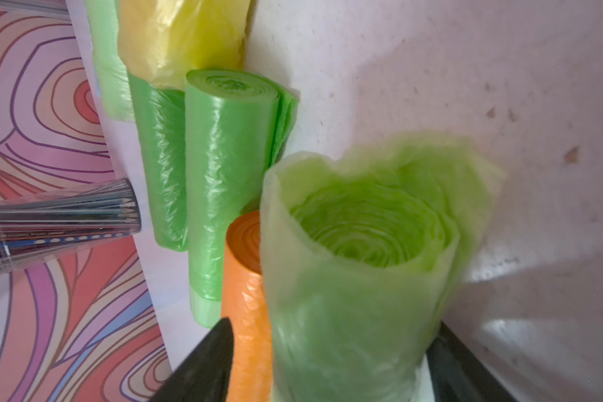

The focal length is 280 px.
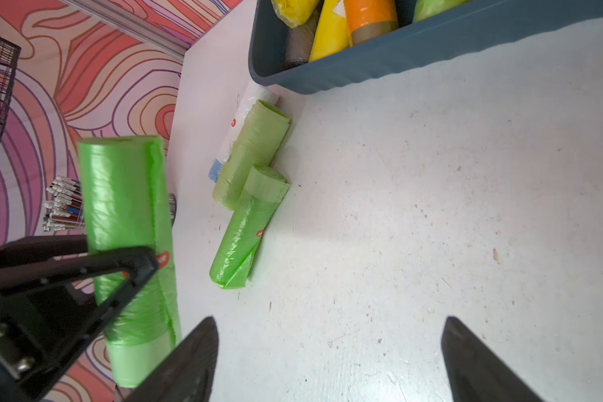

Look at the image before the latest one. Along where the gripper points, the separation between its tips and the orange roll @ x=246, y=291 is 21 millimeters.
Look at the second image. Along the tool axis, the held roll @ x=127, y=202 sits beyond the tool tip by 73 millimeters.
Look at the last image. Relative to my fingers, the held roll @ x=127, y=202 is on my left.
